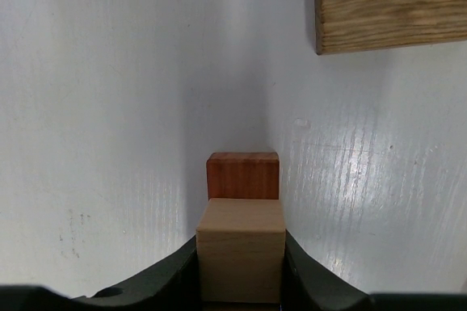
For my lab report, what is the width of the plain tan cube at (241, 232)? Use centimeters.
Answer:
2.9cm
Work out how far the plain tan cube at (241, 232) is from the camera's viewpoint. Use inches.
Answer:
4.1in
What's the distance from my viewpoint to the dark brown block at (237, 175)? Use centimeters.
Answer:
12.8cm
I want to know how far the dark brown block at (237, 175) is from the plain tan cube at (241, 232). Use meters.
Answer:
0.031m
